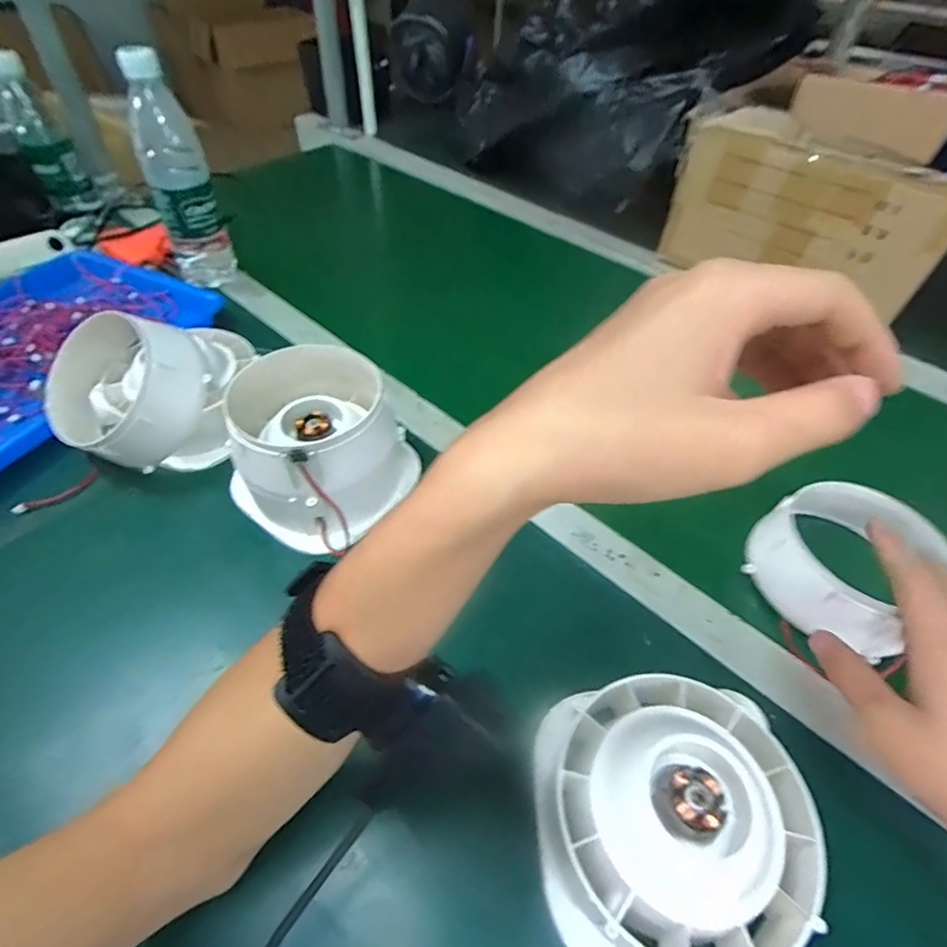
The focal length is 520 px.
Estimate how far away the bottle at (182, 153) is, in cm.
58.2
